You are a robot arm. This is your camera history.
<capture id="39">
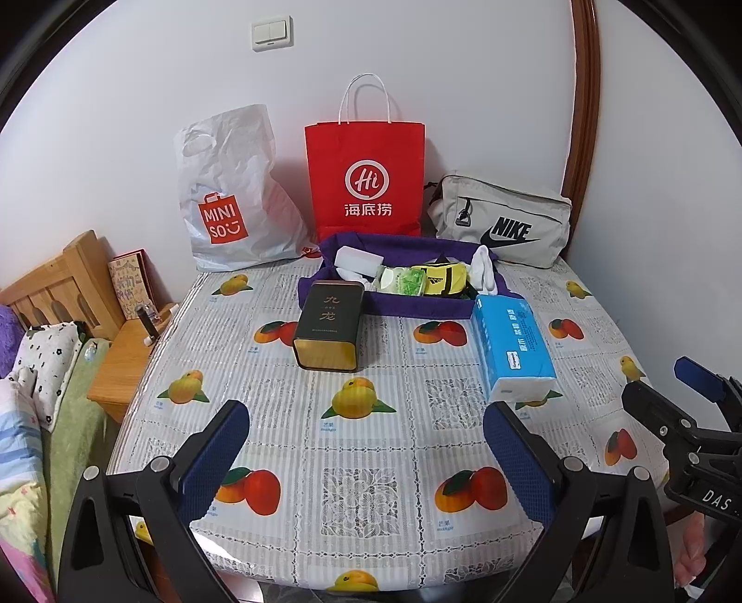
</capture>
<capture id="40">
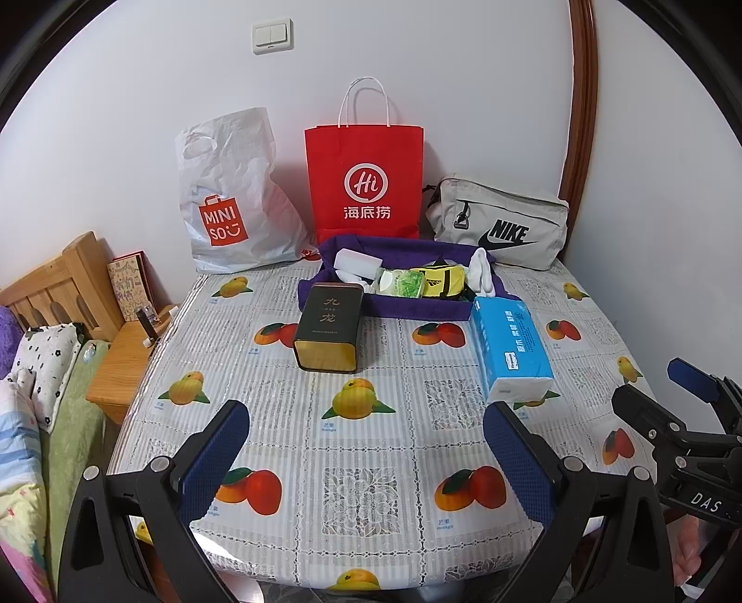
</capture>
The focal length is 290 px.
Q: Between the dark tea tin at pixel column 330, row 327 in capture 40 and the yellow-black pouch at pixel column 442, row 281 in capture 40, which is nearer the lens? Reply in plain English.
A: Looking at the yellow-black pouch at pixel column 442, row 281 in capture 40 and the dark tea tin at pixel column 330, row 327 in capture 40, the camera sits closer to the dark tea tin.
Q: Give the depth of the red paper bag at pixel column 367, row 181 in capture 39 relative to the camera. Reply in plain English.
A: Measured from the camera, the red paper bag at pixel column 367, row 181 in capture 39 is 51.4 cm away.
